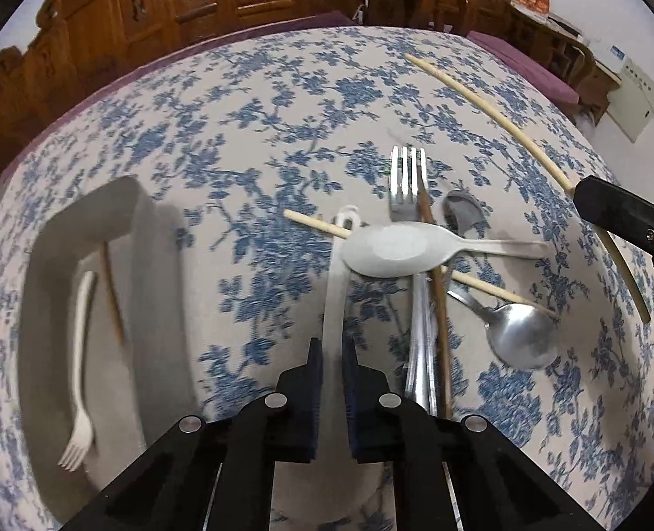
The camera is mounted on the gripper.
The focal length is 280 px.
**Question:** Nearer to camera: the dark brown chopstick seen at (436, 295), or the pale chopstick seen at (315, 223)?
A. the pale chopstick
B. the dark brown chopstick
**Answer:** B. the dark brown chopstick

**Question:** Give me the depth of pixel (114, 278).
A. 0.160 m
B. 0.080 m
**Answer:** A. 0.160 m

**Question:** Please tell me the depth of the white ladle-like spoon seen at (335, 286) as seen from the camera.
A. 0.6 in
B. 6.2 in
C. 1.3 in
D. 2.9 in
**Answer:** B. 6.2 in

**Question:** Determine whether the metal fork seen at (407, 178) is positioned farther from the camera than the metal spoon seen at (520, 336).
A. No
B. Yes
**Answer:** B. Yes

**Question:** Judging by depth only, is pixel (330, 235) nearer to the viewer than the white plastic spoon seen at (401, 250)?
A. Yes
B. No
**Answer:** B. No

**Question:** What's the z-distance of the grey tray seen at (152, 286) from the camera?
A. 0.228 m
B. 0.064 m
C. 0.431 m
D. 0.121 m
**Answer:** D. 0.121 m

